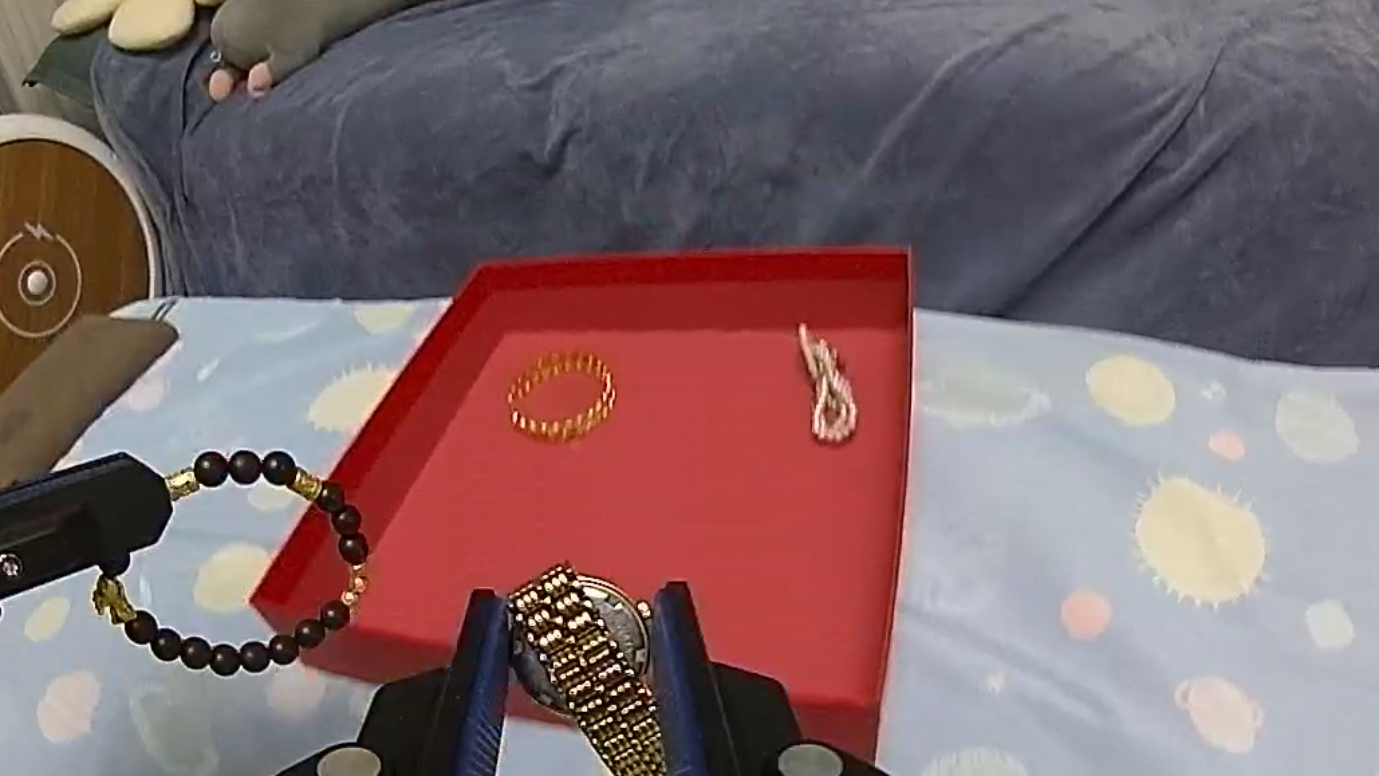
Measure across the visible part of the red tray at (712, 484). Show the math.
Real size ≈ 24.8 cm
Edges: (356, 438), (904, 506)
Size in the image = √((904 − 356)² + (506 − 438)²) = 552 px
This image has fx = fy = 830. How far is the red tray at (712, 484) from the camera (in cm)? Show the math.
Distance = focal length × real size ÷ size in the image = 830 × 24.8 ÷ 552 = 37.3 cm
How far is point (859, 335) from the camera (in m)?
0.404
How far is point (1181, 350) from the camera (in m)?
0.333
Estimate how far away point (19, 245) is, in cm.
103.0
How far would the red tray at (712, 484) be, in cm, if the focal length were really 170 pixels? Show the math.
Distance = focal length × real size ÷ size in the image = 170 × 24.8 ÷ 552 = 7.6 cm
